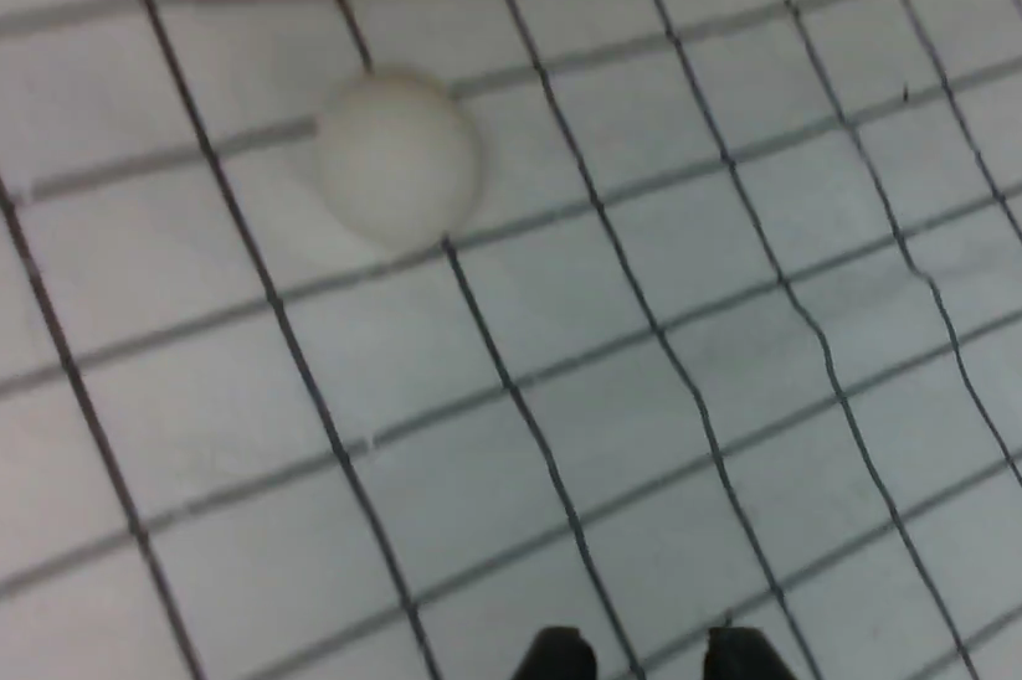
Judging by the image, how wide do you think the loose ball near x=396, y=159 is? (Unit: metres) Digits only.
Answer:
0.044
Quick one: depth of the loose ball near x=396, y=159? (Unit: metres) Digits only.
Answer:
0.271
